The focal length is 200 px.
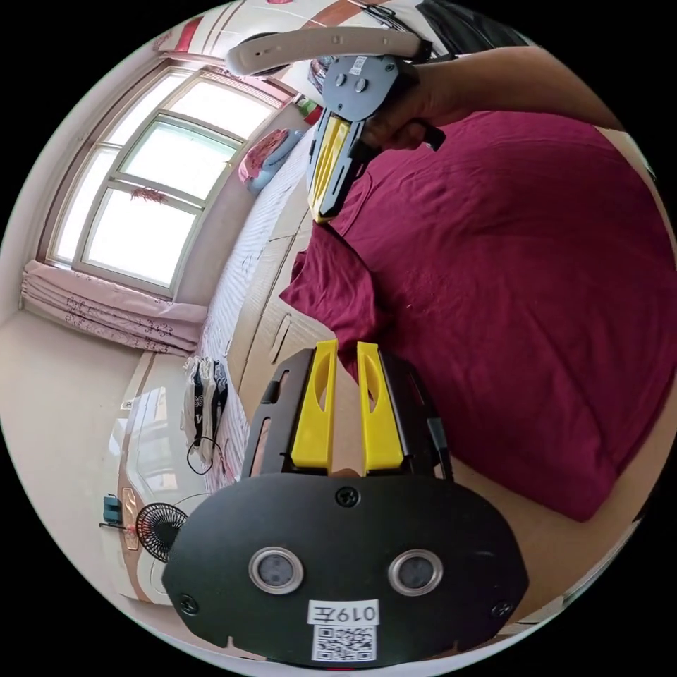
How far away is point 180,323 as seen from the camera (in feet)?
7.37

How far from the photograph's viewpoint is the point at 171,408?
1512 mm

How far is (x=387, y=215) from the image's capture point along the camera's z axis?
0.35 m

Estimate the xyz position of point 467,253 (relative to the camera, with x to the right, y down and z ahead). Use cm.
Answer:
(17.3, -12.3, 22.5)

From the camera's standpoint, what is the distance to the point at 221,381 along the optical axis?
3.551ft

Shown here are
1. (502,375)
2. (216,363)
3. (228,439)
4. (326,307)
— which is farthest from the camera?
(216,363)

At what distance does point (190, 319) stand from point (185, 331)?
0.690 ft

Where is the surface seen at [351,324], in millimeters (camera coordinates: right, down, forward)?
(18, -31, 334)

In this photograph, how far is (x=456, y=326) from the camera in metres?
0.23

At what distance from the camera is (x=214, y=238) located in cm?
238.4

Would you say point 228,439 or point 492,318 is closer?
point 492,318

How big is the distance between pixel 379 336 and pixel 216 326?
6.366 ft

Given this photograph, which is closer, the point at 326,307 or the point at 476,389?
the point at 476,389

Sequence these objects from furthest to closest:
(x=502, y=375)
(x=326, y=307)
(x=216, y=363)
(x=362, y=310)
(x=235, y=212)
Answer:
(x=235, y=212) > (x=216, y=363) > (x=326, y=307) > (x=362, y=310) > (x=502, y=375)

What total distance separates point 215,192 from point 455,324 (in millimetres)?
3684

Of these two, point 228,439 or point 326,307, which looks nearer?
point 326,307

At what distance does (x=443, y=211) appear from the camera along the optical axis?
258mm

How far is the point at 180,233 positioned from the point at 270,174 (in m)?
1.71

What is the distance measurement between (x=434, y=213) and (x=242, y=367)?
891 millimetres

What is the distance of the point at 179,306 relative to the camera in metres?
2.14

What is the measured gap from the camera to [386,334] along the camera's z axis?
0.30 metres

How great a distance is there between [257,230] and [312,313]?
154.5 centimetres

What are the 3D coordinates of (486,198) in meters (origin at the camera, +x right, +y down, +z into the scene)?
(0.220, -0.218, 0.202)
